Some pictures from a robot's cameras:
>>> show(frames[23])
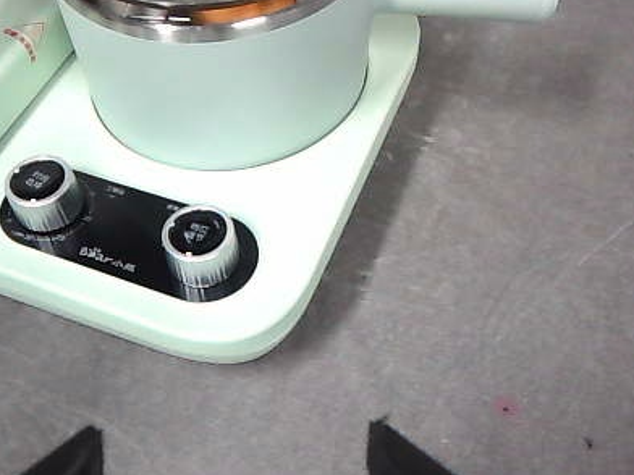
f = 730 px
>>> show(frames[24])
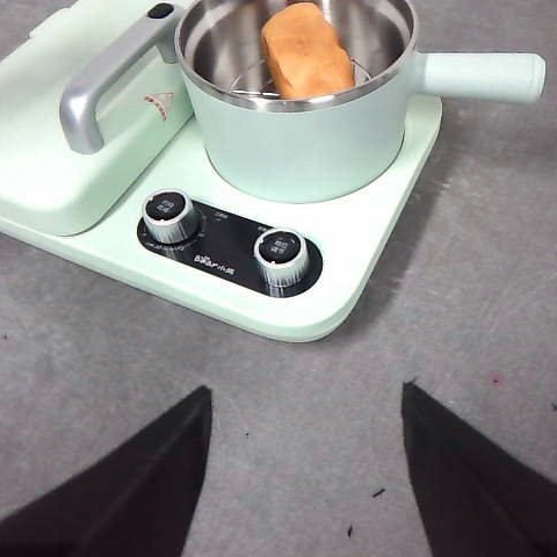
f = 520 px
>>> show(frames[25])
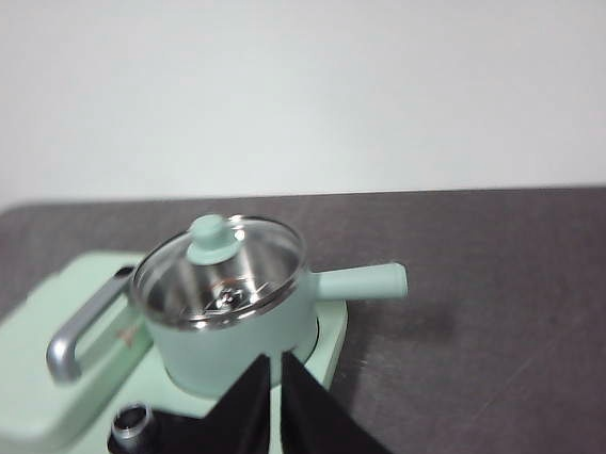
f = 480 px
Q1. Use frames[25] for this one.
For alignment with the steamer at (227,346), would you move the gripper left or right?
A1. left

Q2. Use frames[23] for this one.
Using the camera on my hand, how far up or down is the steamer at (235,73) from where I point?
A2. 3.9 centimetres up

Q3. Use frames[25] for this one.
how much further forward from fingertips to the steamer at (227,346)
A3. 22.0 centimetres

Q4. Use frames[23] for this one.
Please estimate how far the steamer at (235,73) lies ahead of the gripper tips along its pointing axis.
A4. 22.0 centimetres

